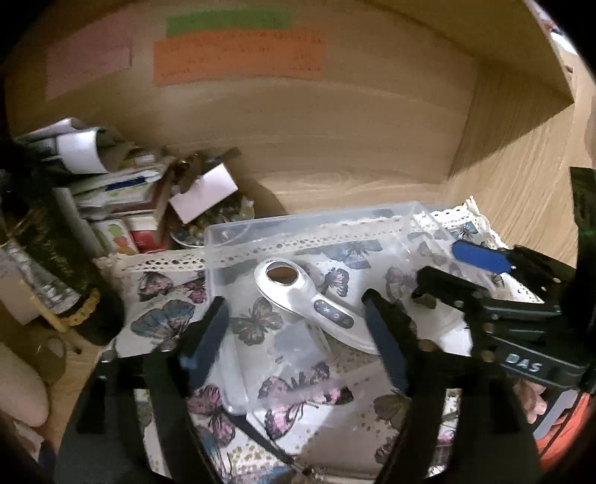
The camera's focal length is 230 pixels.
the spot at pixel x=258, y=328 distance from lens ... 20.4 centimetres.
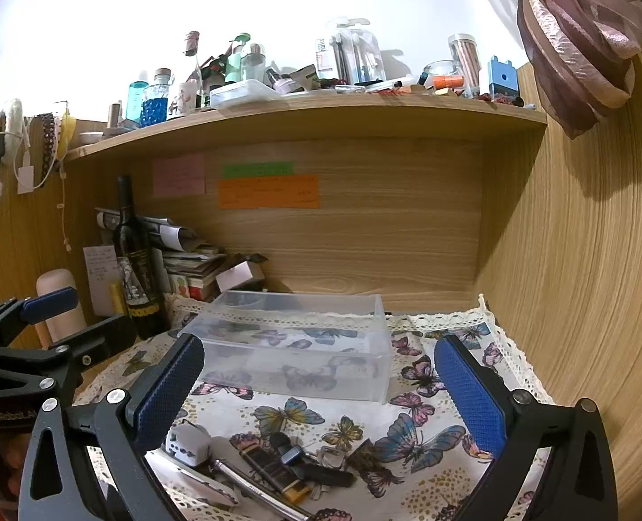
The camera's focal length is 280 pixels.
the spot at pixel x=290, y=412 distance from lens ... 27.8 centimetres.
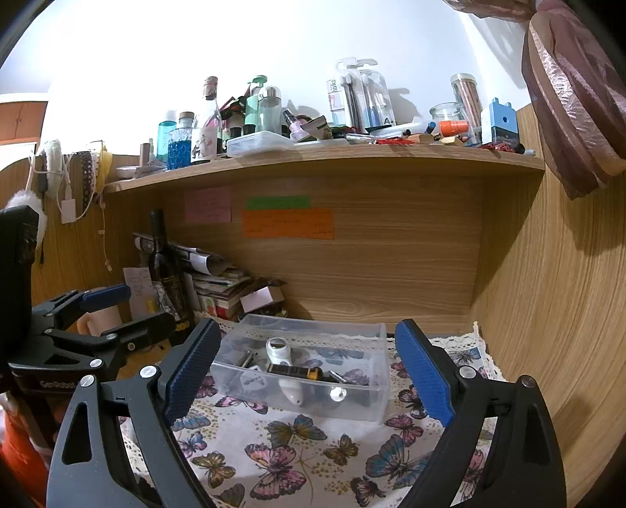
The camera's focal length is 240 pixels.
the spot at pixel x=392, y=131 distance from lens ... 25.6 centimetres.
